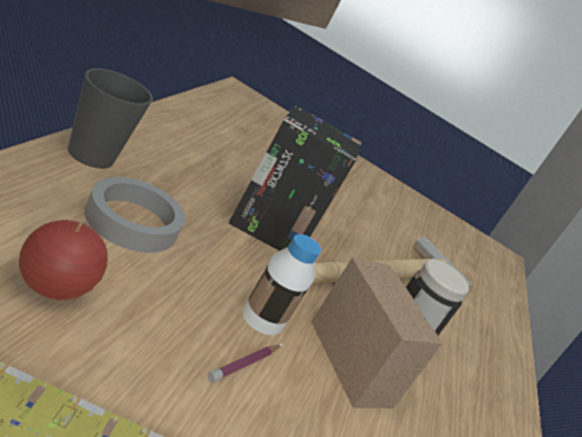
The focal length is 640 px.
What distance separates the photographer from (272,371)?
61.2 cm

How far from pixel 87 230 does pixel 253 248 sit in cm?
25.5

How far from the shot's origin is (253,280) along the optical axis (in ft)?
2.365

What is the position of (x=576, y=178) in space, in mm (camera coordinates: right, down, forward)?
(935, -128, 1997)

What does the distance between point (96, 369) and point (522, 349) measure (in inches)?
23.95

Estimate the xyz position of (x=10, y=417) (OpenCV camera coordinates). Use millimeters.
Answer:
(-181, 129, 445)

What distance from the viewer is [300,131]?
2.397 ft

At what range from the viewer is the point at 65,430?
0.454 metres

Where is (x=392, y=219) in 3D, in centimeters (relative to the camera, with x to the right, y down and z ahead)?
(17.1, 0.1, 105.6)

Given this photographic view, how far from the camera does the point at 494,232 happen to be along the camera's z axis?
2.718 metres

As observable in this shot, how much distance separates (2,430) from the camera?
435 millimetres

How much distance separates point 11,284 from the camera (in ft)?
1.825

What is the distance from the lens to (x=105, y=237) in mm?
661

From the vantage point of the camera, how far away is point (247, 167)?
3.136 ft
